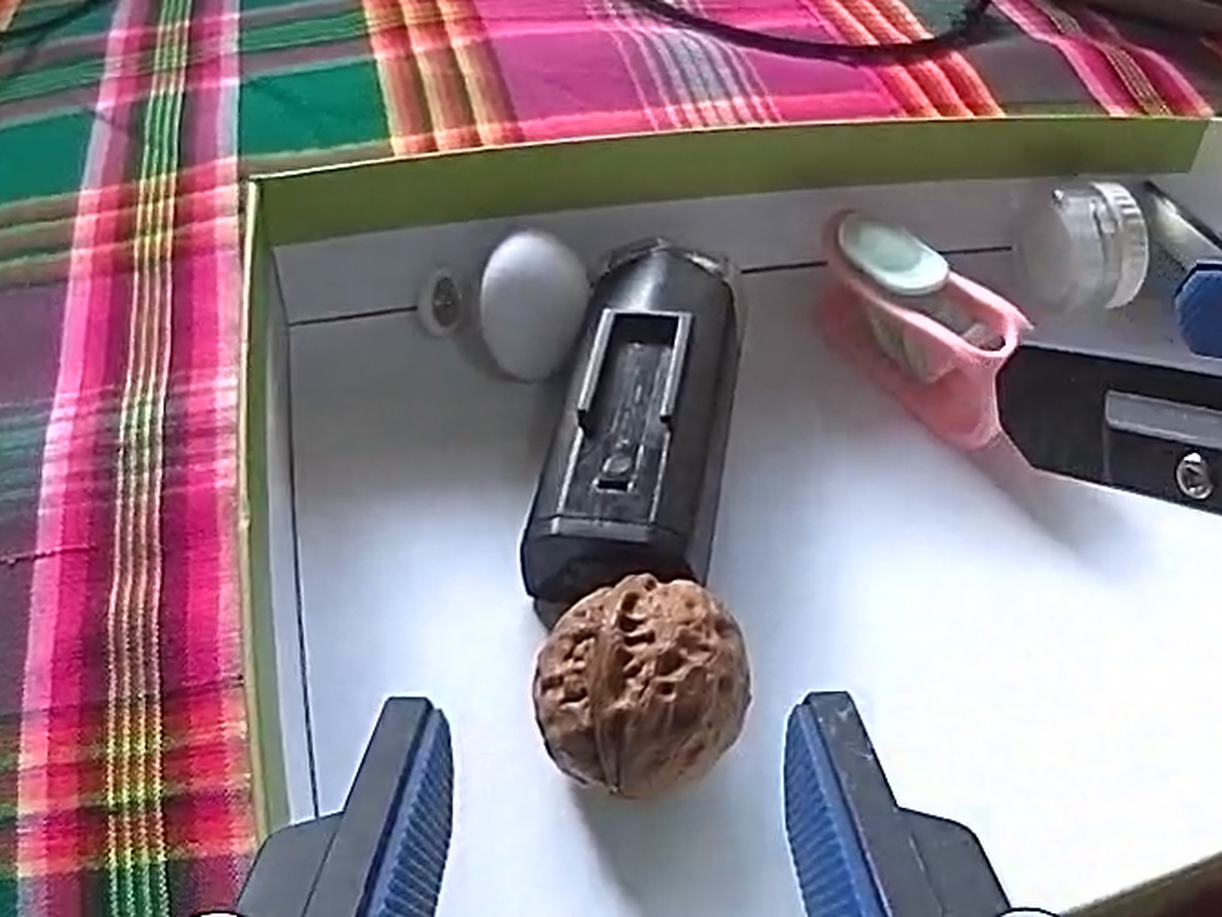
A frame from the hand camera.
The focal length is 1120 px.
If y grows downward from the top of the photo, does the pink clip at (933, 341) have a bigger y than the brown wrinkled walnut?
no
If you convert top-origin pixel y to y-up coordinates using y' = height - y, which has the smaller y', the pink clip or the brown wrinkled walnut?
the brown wrinkled walnut
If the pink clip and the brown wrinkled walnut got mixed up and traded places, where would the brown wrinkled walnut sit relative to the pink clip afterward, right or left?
right
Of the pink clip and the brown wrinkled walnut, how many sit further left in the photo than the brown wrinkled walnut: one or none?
none
